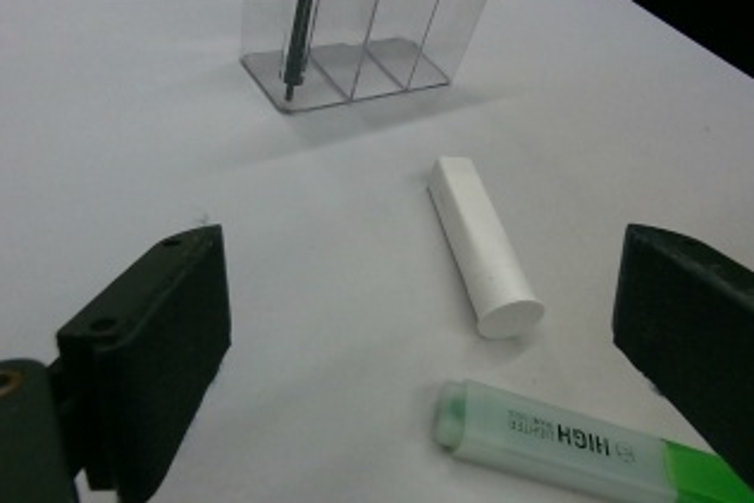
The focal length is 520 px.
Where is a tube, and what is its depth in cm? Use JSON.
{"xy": [483, 246], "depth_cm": 21.4}
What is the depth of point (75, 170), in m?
0.21
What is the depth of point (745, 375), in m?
0.07
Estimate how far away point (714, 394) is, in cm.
7.6
